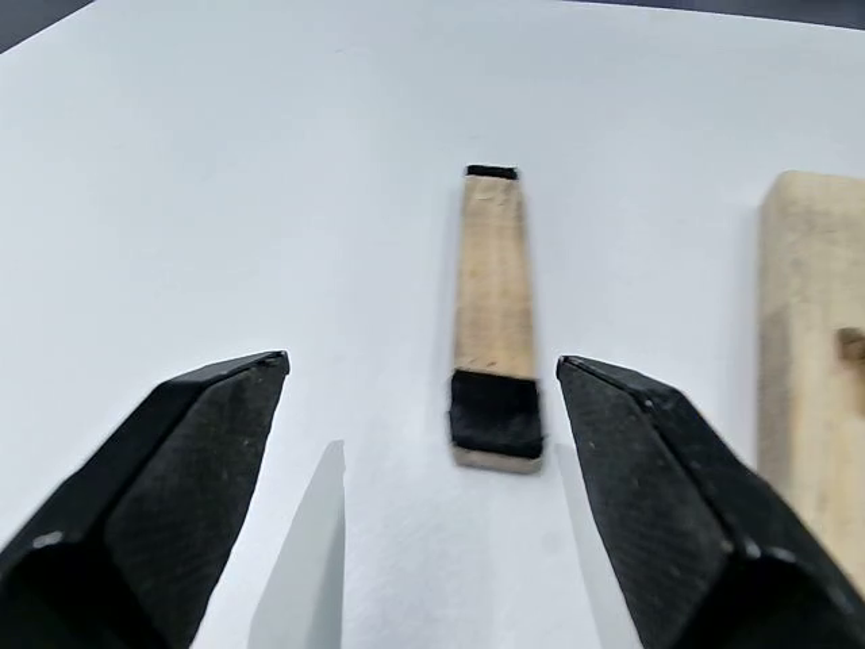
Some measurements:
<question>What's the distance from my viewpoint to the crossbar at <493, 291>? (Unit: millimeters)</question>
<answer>Approximately 126 mm</answer>
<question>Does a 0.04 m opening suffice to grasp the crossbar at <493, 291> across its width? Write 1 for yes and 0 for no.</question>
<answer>1</answer>
